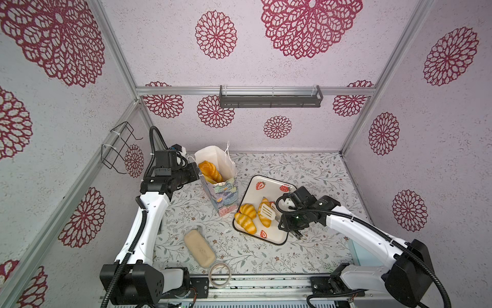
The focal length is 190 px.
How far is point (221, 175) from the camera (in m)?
1.010
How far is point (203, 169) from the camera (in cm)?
91.7
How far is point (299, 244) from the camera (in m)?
0.870
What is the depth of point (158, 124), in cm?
111.1
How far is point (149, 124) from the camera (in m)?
1.077
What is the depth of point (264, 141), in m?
1.236
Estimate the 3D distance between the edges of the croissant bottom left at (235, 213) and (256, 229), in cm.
12.5
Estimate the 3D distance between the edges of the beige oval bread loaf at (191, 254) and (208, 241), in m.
0.086
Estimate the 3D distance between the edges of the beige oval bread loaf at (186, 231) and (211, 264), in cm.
18.5
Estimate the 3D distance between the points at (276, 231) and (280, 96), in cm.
65.8
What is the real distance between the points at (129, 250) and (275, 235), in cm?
63.0
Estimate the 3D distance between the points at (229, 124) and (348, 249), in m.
0.882
